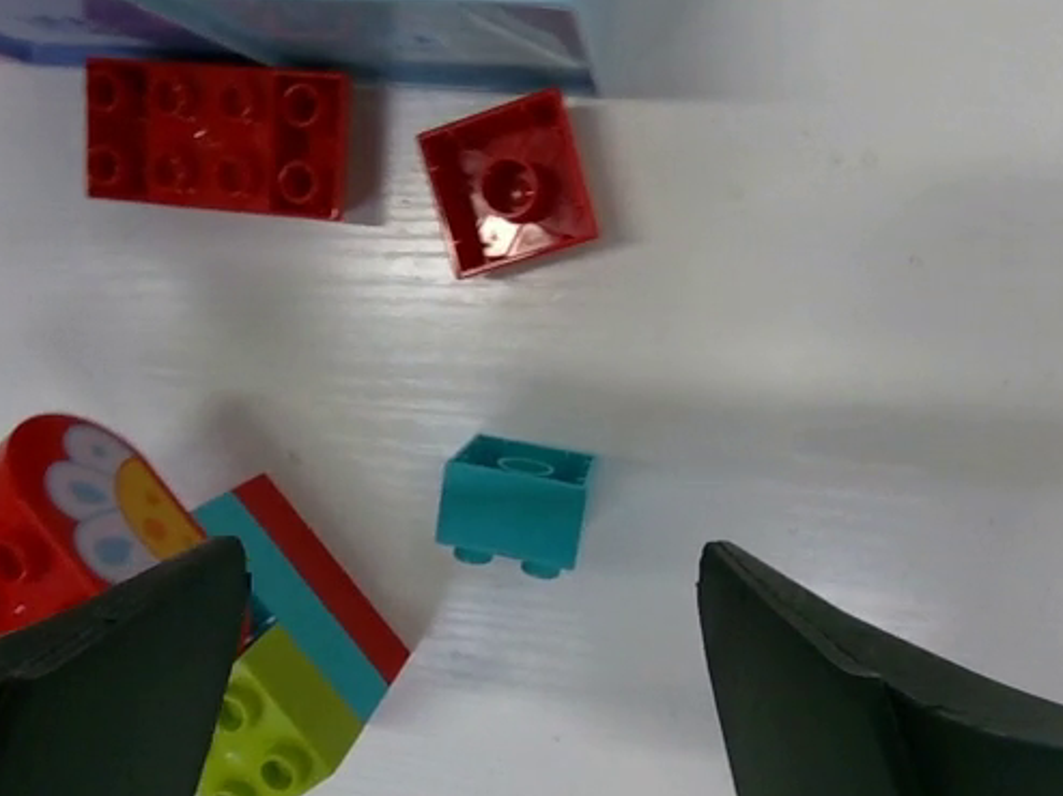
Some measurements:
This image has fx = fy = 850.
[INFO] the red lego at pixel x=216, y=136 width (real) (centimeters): 3.0
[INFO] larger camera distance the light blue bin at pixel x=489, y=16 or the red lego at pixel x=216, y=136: red lego
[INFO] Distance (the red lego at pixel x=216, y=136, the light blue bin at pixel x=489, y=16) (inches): 3.4
